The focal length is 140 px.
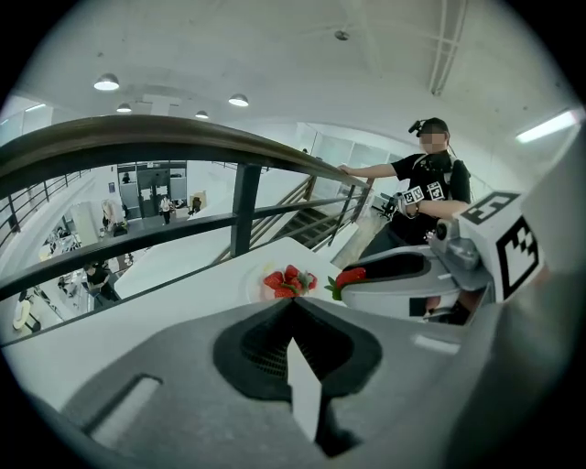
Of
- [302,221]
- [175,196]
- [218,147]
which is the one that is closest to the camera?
[218,147]

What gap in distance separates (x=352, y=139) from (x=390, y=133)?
171.8 cm

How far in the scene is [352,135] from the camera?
127.23 inches

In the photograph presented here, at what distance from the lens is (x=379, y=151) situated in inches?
133.16

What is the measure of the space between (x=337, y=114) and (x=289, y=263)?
3508mm

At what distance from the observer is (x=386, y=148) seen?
9.994ft

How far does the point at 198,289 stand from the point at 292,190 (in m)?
3.041

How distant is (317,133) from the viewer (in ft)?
12.315

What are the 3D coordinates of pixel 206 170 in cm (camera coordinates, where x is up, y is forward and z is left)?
(246.5, 477.4, 346.3)

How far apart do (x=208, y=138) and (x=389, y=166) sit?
1.008m

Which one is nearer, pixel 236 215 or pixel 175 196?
pixel 236 215

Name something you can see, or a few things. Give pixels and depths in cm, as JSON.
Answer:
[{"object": "plate", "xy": [252, 282], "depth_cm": 22.6}]

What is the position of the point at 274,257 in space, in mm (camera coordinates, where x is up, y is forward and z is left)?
(-56, 295, 40)

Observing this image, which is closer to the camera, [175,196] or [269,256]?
[269,256]

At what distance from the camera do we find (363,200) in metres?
2.621

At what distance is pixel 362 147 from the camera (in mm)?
3550

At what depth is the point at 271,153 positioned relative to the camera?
13.29 inches

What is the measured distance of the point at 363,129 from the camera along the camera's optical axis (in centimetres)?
223.7
